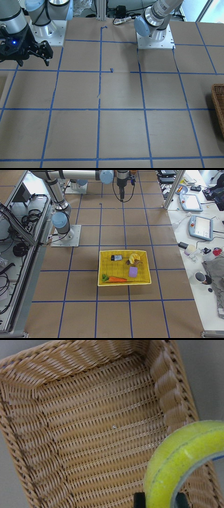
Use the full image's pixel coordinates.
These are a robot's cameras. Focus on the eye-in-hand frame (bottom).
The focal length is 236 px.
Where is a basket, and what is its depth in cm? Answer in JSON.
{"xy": [7, 427], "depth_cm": 28.9}
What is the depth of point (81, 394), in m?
0.347
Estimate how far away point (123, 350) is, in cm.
32.2
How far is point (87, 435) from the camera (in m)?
0.351
